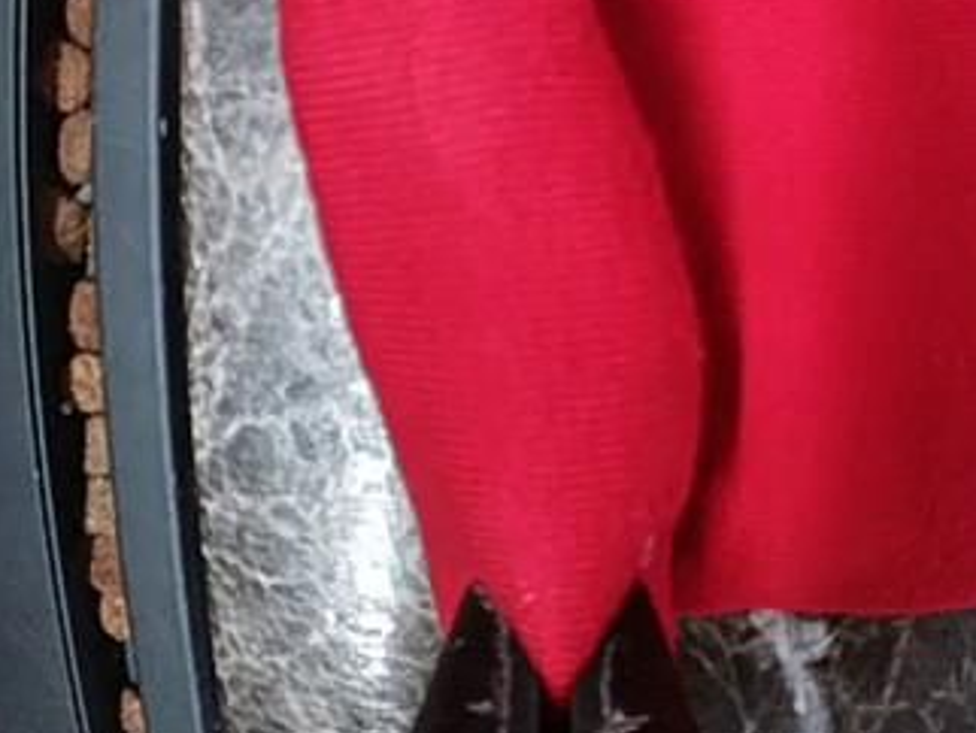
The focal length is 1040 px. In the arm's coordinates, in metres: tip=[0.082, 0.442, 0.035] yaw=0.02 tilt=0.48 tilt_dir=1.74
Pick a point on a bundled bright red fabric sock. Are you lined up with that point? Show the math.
Bundled bright red fabric sock: at (868, 207)
Spot straight below the gripper: (578, 535)
Offset right in the picture ≈ 0.026 m
Offset up in the picture ≈ 0.034 m
Picture right, in the arm's axes = (cos(yaw), sin(yaw)) = (cos(0.02), sin(0.02)) = (1.000, 0.020)
Picture up, in the arm's axes = (-sin(yaw), cos(yaw)) = (-0.020, 1.000)
Move = offset right · picture right + offset up · picture up = 0.026 · (1.000, 0.020) + 0.034 · (-0.020, 1.000) = (0.025, 0.035) m
New position = tip + move = (0.082, 0.442) + (0.025, 0.035) = (0.107, 0.477) m
Distance to move = √(0.025² + 0.035²) = 0.043 m
Lined up (within 0.02 m)? 0.043 ≥ 0.02, so no
